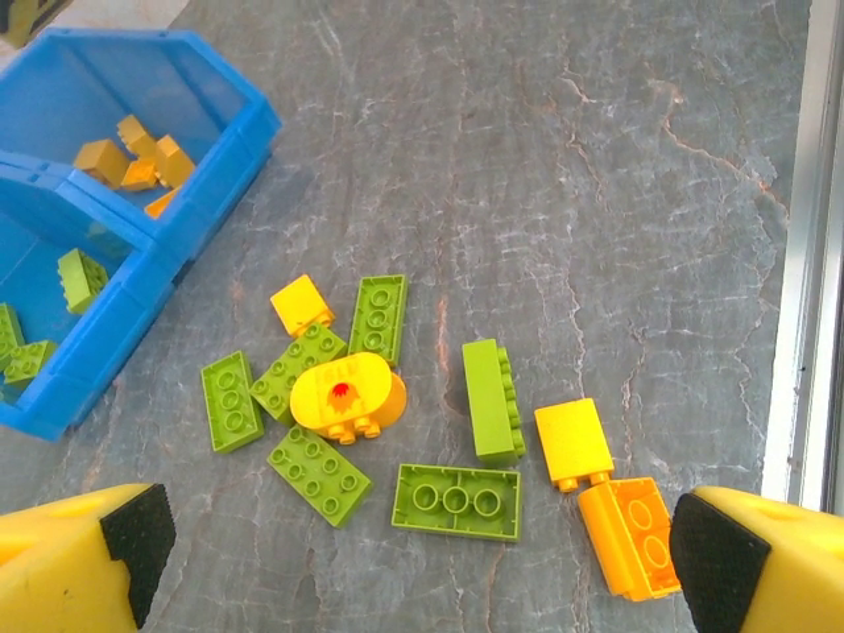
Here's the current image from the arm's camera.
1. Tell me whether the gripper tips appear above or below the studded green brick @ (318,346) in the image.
below
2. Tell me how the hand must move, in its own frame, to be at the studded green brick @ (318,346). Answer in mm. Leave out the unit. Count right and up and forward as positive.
(-67, -90, 223)
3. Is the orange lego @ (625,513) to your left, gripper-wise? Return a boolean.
false
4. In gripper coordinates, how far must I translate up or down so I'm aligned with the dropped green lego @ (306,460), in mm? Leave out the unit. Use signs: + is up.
-139
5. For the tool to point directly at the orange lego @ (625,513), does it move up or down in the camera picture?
down
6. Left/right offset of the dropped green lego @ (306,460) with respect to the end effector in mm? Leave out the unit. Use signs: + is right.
-69
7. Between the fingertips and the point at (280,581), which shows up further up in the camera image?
the fingertips
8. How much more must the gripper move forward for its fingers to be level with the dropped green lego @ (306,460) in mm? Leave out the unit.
170
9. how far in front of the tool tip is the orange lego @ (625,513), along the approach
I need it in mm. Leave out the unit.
102
